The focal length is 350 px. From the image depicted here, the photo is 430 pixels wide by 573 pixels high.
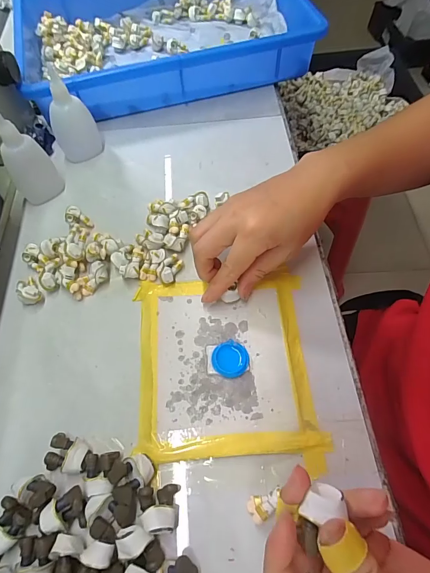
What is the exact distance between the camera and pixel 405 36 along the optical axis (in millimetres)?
1669

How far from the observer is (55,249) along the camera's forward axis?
334mm

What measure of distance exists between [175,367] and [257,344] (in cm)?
7.1

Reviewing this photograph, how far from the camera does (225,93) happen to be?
46.1 centimetres

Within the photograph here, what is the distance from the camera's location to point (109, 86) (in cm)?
40.3

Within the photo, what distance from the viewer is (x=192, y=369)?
0.28 m

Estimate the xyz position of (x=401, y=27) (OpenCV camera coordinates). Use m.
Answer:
(0.888, -1.238, 1.715)

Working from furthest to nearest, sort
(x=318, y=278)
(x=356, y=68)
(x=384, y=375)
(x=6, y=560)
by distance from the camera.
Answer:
(x=356, y=68) > (x=384, y=375) > (x=318, y=278) > (x=6, y=560)

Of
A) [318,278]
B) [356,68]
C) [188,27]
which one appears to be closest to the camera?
[318,278]

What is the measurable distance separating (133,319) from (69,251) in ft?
0.28

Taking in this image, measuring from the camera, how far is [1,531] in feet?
0.72

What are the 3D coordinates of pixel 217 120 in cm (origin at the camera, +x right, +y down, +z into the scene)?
(0.3, -20.5, 43.9)

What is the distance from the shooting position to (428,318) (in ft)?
0.98

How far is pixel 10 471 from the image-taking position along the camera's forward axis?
246mm

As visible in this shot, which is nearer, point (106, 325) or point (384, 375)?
point (106, 325)

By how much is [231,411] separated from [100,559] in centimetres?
12.4

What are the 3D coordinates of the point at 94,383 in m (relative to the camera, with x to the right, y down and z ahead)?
(-0.099, 0.080, 0.283)

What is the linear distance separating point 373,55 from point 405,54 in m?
1.14

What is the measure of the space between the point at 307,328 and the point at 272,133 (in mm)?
258

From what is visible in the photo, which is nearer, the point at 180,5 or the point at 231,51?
the point at 231,51

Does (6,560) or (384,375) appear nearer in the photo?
(6,560)

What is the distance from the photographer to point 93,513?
224 mm

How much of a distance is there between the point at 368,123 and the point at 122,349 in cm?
65.7
